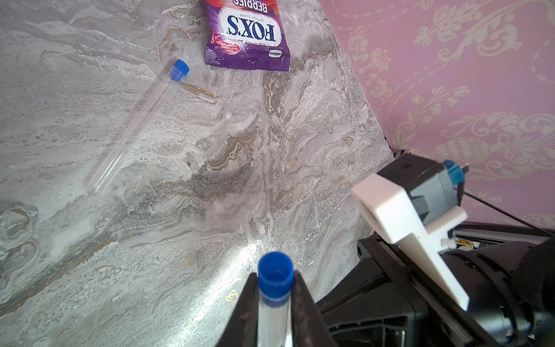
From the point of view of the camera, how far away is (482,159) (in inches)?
18.04

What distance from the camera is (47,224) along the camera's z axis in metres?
0.17

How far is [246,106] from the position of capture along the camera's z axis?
0.925 ft

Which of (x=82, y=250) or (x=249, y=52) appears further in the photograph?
(x=249, y=52)

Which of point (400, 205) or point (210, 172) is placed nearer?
point (400, 205)

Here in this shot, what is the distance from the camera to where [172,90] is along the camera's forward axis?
0.23 m

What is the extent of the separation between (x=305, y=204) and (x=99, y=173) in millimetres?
268

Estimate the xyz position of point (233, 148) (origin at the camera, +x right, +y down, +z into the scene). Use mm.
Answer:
(-57, -28, 267)

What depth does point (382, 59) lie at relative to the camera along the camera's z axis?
1.489 feet

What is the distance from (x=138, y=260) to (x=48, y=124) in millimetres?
143

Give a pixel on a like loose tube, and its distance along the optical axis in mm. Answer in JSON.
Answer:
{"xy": [137, 127], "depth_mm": 206}

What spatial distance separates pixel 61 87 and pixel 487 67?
24.72 inches

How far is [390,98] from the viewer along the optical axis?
497mm

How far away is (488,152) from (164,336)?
2.231 ft

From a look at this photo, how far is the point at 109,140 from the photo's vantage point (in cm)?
19.6

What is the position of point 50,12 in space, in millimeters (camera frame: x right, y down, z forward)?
(-209, -137, 180)

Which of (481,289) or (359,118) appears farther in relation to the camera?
(359,118)

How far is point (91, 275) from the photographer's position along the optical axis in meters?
0.18
